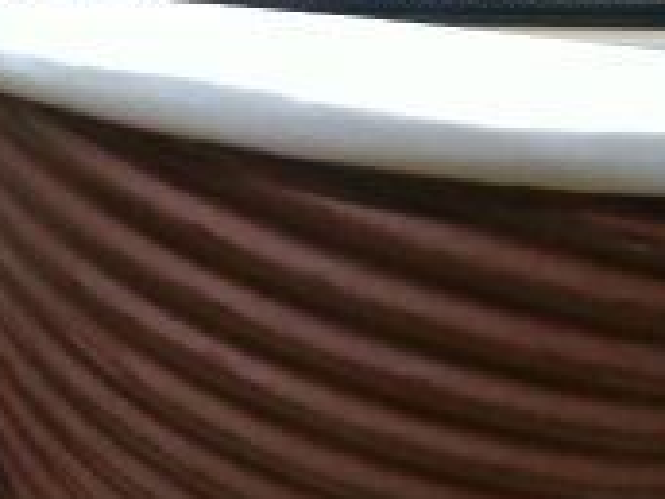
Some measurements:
Operator: Estimate the camera's range to the cup @ [407, 350]. Reply in plain English.
Robot: 5.2 cm from the camera.
Operator: Compute the depth of pixel [152, 477] in camera coordinates. Reply in plain English.
Robot: It's roughly 5.8 cm from the lens.
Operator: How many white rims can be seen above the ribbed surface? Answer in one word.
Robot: One
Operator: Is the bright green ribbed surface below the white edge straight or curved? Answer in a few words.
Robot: It's brown, not green, and curved.
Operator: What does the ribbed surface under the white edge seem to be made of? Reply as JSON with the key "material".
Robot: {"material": "paper or cardboard"}
Operator: From this vantage point, how far off is pixel [276, 137]? Reply in plain English.
Robot: I'd say 4.6 cm.
